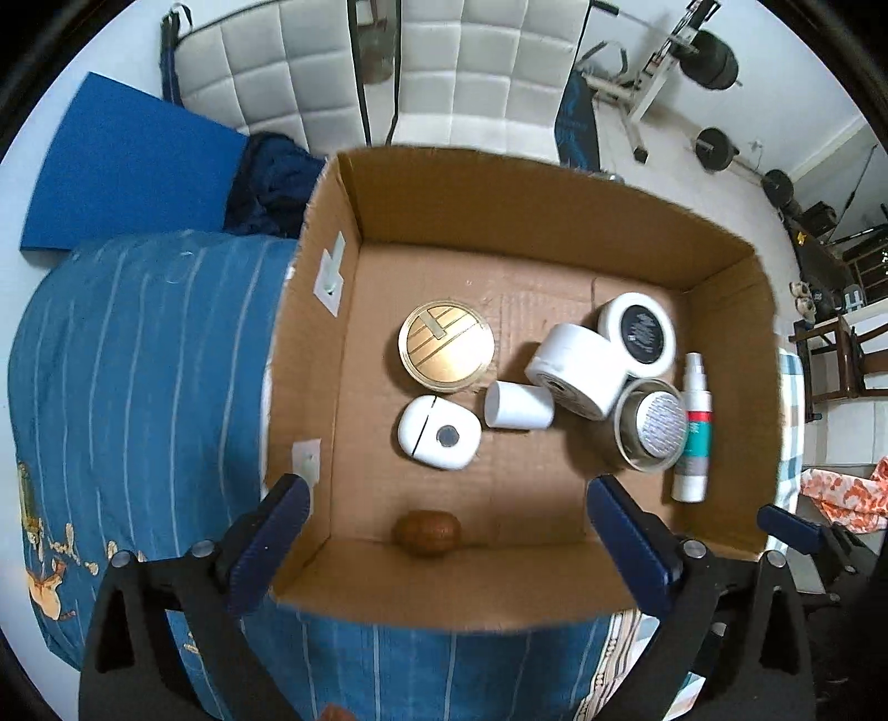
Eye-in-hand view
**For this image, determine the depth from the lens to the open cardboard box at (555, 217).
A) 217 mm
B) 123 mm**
A

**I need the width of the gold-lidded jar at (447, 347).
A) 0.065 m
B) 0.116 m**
A

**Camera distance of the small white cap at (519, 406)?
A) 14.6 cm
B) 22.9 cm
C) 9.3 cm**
B

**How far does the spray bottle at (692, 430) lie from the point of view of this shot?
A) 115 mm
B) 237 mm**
B

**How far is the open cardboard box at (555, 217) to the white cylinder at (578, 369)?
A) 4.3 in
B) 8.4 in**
A

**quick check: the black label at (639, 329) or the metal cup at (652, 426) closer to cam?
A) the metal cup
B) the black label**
A

